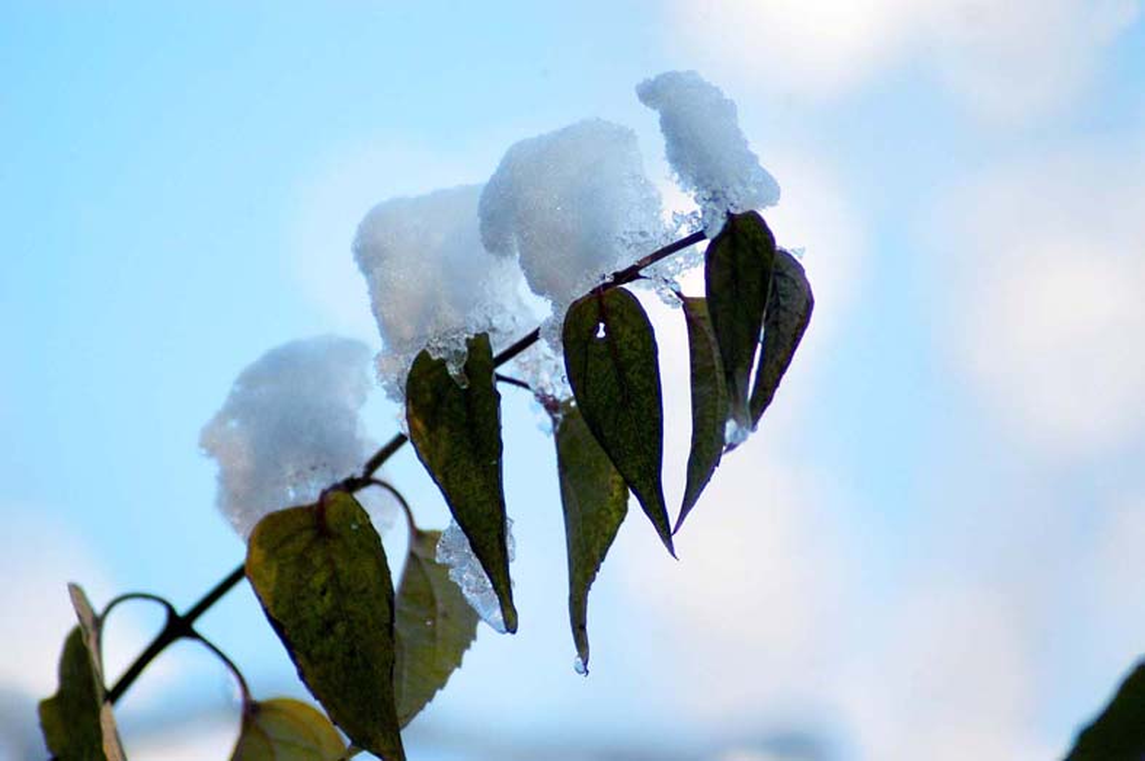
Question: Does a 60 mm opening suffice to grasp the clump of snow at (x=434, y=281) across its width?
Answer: yep

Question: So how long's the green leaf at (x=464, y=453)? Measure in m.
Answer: 0.046 m

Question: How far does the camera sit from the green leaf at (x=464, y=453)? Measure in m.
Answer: 0.292 m

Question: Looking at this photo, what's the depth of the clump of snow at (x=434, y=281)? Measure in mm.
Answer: 324 mm

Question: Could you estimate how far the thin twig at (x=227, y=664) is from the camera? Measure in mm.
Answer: 348 mm

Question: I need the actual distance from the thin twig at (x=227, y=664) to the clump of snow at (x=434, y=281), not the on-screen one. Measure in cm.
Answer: 8.8 cm

